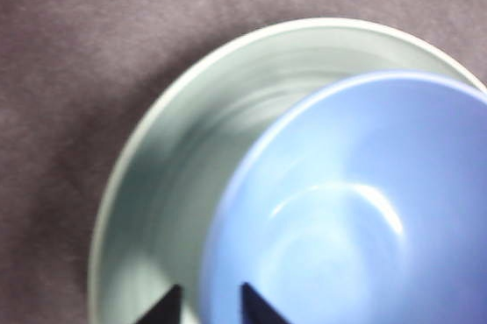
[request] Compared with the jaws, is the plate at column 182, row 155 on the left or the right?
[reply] Left
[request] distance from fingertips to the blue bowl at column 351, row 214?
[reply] 71 mm
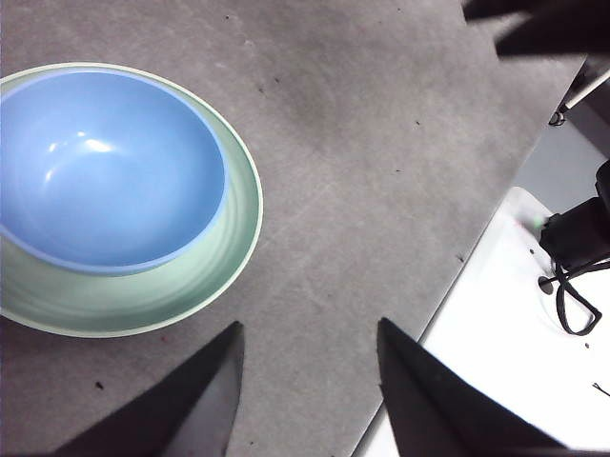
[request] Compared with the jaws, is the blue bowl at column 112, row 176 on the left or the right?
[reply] Left
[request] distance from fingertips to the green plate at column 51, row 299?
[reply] 186 mm
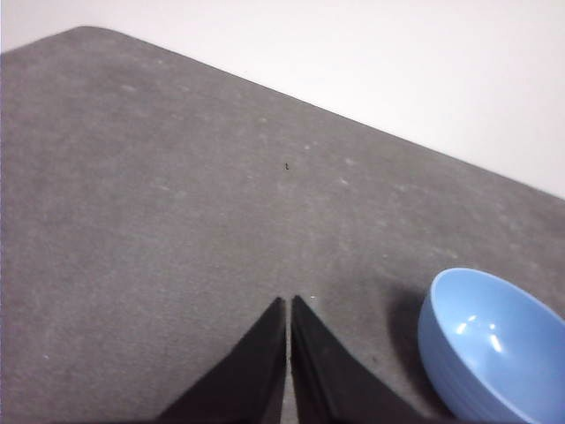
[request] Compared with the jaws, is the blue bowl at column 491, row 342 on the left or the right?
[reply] Right
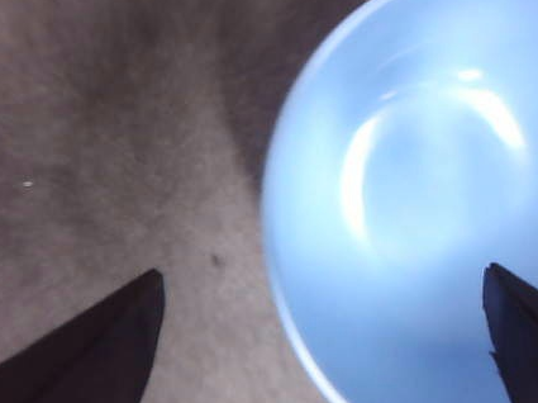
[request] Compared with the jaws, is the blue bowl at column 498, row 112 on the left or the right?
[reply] Right
